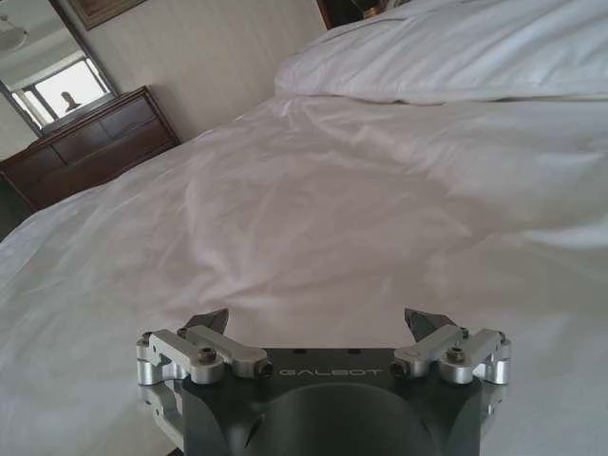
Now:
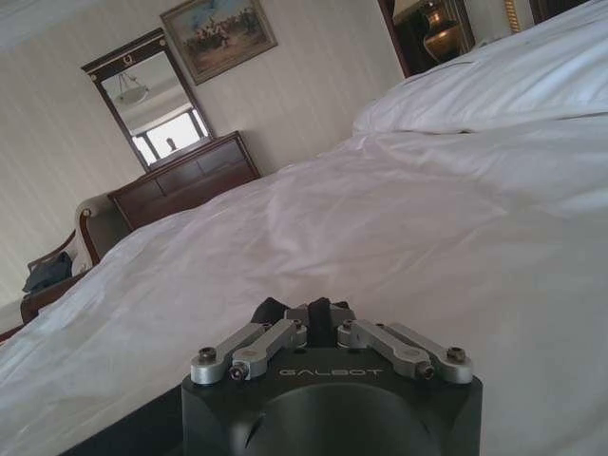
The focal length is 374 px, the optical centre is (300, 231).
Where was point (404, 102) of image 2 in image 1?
[330, 61]
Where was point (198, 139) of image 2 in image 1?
[101, 93]
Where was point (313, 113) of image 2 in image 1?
[230, 63]
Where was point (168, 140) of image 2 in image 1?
[64, 94]
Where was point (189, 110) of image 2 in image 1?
[83, 59]
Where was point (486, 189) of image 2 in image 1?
[438, 190]
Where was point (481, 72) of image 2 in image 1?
[415, 35]
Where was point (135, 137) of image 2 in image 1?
[20, 91]
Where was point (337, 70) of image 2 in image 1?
[252, 14]
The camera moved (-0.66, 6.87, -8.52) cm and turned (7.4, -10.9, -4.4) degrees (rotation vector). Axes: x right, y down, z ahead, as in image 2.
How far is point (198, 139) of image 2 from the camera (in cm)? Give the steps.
Same point in image 1: (101, 93)
Lens distortion: small
With the camera's turn undone = (101, 93) rotated by (-7.4, 10.9, 4.4) degrees = (198, 143)
Disparity in y = 143 − 139 = 4 px, too small to triangulate
Estimated depth ≈ 331.0 cm
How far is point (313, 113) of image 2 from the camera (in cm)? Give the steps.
Same point in image 1: (230, 63)
Lens distortion: small
With the camera's turn undone = (230, 63) rotated by (-7.4, 10.9, 4.4) degrees = (314, 118)
Disparity in y = 118 − 113 = 5 px, too small to triangulate
Estimated depth ≈ 339.1 cm
